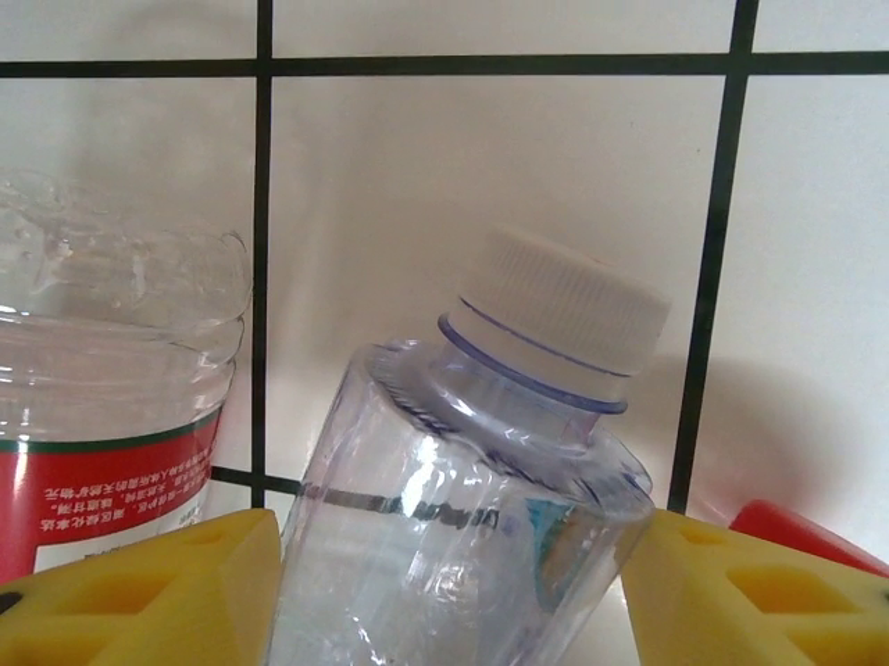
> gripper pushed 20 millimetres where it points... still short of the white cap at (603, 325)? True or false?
true
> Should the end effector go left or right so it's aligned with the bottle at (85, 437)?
Left, I think.
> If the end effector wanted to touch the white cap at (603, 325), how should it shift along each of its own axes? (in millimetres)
It's 32 millimetres right, 24 millimetres up and 34 millimetres forward in the gripper's frame.
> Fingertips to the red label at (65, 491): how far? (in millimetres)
Distance is 61 millimetres.
